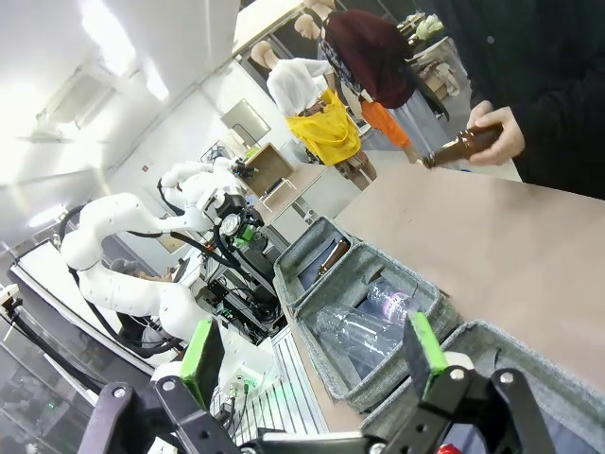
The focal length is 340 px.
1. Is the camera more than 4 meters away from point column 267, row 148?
no
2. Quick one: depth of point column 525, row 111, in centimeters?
approx. 44.9 centimeters
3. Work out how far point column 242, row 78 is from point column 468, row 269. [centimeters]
approx. 566.4 centimeters
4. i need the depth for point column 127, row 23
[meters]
approx. 2.193 meters
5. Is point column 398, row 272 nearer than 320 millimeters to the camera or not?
no
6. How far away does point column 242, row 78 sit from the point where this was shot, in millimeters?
approx. 5358 millimeters
